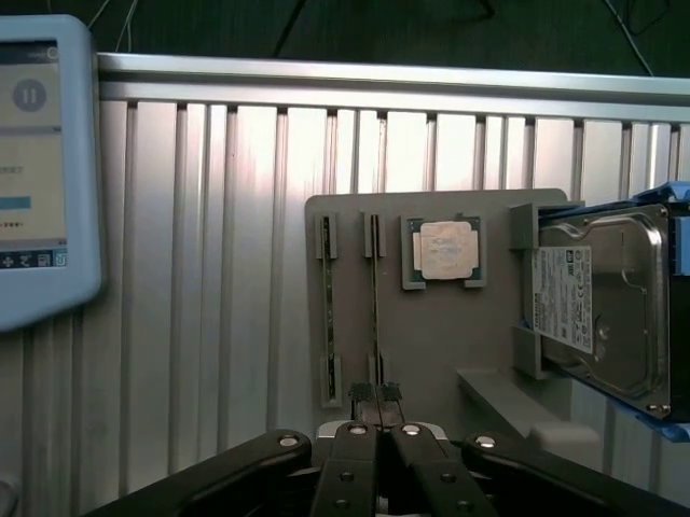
For this image, determine the depth of the pale pendant at (x=31, y=162). Spell it out.
Answer:
thirty-one centimetres
Find the depth of the grey tray at (x=432, y=355). Spell it out.
Answer:
thirty-three centimetres
Find the distance between the grey tray at (x=432, y=355) and the pale pendant at (x=31, y=162). Spell it out.
Answer:
thirty-three centimetres
For the drive at (x=598, y=311) and the ram at (x=374, y=301), which is farther from the camera?
Answer:
the ram
Let me check the distance from the drive at (x=598, y=311) to the CPU at (x=446, y=249). Spell it out.
Answer:
eleven centimetres
What's the depth of the CPU at (x=446, y=249) in this frame? Spell it out.
Answer:
thirty-two centimetres
Give me the depth of the point at (x=588, y=475). Spell it out.
Answer:
nine centimetres
